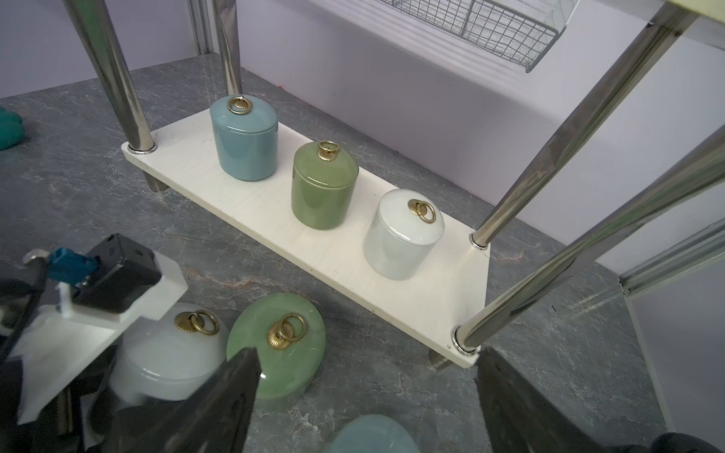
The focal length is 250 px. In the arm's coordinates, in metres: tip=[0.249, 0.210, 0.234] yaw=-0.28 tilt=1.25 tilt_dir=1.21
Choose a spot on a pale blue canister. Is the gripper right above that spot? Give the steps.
Pale blue canister: pixel (376, 435)
Going straight down, the gripper lands at: (310, 441)
Offset right in the picture ≈ 0.045 m
Offset up in the picture ≈ -0.003 m
Picture right, in the arm's axes = (cos(yaw), sin(yaw)) = (cos(-0.28), sin(-0.28)) = (0.961, -0.276)
Picture up, in the arm's axes = (-sin(yaw), cos(yaw)) = (0.276, 0.961)
Move = offset right * picture right + offset up * picture up = 0.045 * (0.961, -0.276) + (-0.003) * (0.276, 0.961) = (0.042, -0.015) m
Goal = tip + move = (0.249, 0.210) + (0.042, -0.015) = (0.291, 0.195) m
Length of the move = sqrt(0.042^2 + (-0.015)^2) = 0.045 m
Lined up (within 0.02 m)? 0.045 >= 0.02, so no
